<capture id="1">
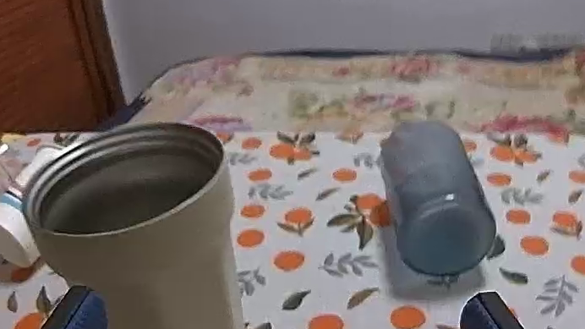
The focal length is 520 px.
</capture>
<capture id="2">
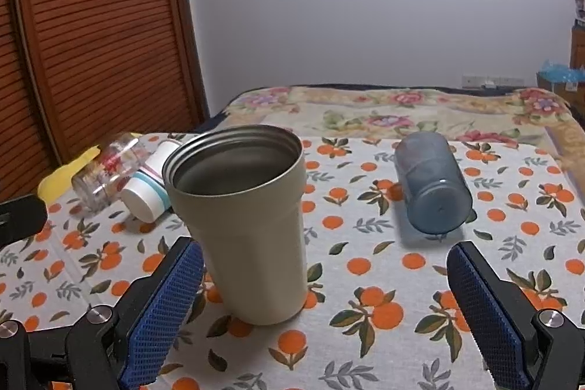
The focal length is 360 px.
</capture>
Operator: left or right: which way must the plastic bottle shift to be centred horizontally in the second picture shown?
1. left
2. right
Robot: 1. left
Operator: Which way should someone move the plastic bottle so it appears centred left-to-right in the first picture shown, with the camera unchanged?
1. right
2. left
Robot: 2. left
